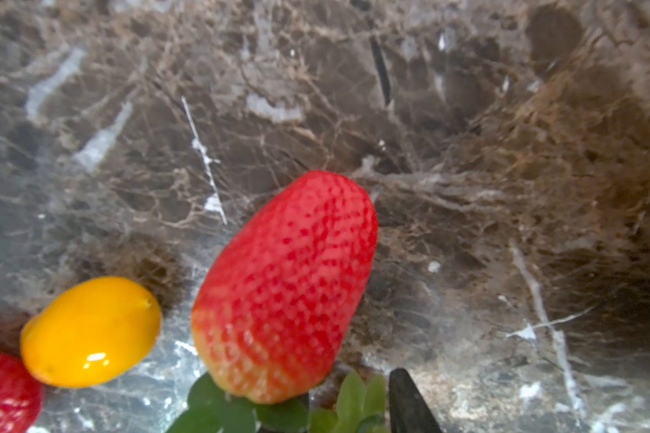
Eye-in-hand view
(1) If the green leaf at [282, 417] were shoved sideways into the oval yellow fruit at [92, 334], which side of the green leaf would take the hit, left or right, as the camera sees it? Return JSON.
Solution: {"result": "left"}
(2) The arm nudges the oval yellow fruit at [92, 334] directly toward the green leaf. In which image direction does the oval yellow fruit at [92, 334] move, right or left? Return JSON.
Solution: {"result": "right"}
